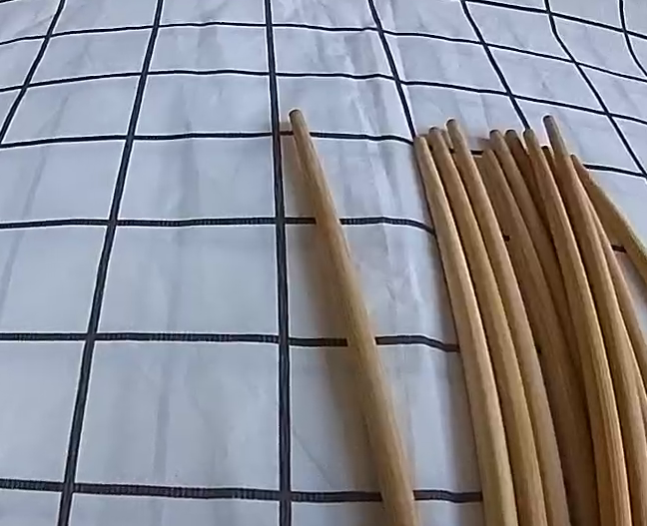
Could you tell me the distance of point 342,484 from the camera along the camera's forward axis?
12.2 cm

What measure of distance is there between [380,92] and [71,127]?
10.8cm

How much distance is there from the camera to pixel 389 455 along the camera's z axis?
4.91 inches

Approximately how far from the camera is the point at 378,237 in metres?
0.17

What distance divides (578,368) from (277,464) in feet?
0.26

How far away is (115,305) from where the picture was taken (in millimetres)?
146

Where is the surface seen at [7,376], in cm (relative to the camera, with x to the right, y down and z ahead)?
(-7.5, 2.6, 13.0)

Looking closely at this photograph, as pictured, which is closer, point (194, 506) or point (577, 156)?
point (194, 506)

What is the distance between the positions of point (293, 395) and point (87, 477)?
4.9 centimetres

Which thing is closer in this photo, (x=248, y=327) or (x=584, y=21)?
(x=248, y=327)

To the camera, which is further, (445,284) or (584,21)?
(584,21)

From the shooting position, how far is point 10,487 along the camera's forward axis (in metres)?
0.11

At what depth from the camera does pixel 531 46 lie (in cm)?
26.1

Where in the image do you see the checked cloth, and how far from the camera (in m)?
(105, 265), 0.154 m

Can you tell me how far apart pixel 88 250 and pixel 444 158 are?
0.367 ft

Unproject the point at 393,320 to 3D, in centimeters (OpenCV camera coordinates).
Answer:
(1.7, 1.4, 15.0)

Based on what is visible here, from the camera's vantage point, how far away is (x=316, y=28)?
0.803 feet

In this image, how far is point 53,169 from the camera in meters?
0.18
